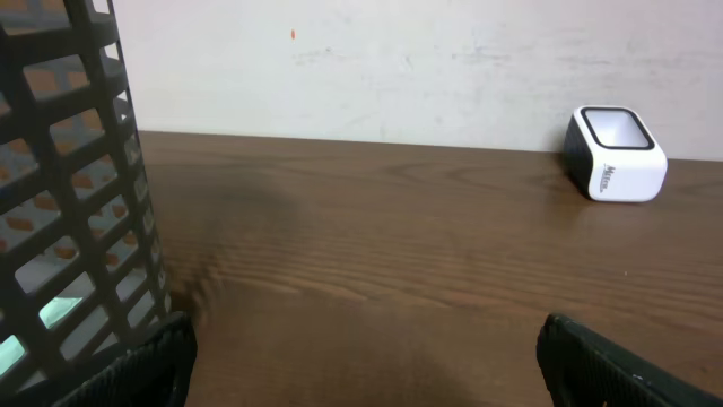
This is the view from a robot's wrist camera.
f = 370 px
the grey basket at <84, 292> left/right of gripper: Left
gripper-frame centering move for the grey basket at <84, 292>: Left by 14 cm / down by 5 cm
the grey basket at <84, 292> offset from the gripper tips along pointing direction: 7 cm
